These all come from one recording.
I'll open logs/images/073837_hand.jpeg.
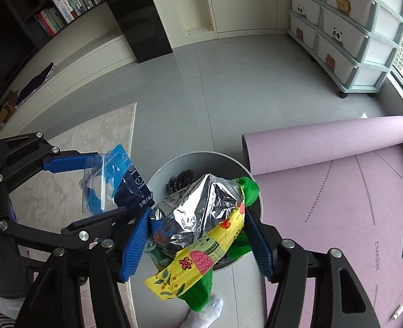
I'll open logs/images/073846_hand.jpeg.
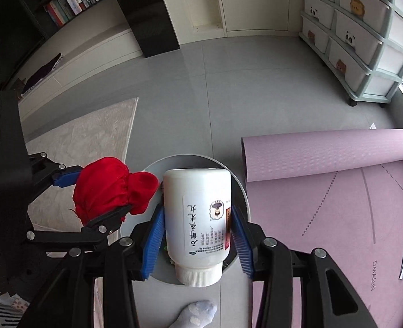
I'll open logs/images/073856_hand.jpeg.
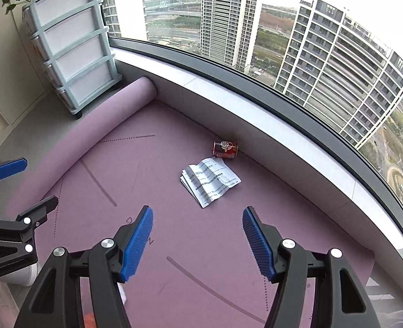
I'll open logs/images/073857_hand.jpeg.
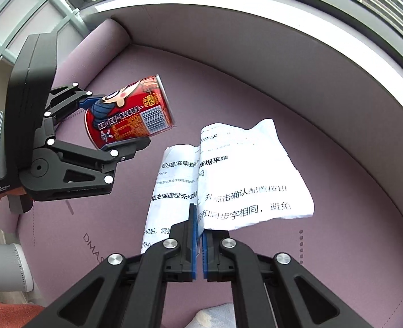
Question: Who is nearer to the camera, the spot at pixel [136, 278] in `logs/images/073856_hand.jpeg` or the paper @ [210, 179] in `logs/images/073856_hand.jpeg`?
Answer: The spot at pixel [136, 278] in `logs/images/073856_hand.jpeg`

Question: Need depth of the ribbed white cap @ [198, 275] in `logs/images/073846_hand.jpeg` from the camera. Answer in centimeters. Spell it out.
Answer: Ten centimetres

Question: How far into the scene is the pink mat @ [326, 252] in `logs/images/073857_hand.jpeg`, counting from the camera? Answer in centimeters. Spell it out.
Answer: Twenty-two centimetres

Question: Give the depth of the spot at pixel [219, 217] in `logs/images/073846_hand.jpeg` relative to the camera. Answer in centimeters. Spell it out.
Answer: Ten centimetres

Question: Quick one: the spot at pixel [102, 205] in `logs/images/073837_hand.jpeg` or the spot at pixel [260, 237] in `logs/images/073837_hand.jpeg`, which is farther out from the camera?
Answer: The spot at pixel [102, 205] in `logs/images/073837_hand.jpeg`

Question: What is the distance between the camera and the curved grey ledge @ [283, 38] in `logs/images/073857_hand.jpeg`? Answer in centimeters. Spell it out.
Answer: Seventeen centimetres

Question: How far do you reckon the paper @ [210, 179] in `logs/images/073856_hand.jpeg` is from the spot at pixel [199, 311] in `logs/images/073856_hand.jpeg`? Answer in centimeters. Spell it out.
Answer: Forty-eight centimetres

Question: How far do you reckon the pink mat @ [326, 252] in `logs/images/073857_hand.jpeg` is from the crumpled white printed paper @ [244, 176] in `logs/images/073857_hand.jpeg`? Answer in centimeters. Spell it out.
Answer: Twenty-five centimetres

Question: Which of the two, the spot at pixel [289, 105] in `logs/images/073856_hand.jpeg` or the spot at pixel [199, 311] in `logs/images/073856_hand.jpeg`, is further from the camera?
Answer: The spot at pixel [289, 105] in `logs/images/073856_hand.jpeg`

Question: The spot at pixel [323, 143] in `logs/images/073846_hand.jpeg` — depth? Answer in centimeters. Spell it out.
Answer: Forty-one centimetres

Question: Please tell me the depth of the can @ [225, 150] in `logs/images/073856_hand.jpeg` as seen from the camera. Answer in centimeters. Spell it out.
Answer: Sixty-six centimetres

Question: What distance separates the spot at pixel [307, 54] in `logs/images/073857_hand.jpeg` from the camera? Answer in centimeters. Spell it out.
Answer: Seventeen centimetres

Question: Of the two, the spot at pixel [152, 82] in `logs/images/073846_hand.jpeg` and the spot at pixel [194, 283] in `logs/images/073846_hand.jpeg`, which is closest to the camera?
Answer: The spot at pixel [194, 283] in `logs/images/073846_hand.jpeg`

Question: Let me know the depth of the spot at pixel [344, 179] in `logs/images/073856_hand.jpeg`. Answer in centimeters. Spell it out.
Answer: Forty-eight centimetres

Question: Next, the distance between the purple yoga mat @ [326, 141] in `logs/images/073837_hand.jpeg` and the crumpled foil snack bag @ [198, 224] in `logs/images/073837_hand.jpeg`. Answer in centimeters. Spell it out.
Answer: Fifty-three centimetres

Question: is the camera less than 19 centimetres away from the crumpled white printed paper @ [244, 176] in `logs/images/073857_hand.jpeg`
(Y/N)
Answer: Y

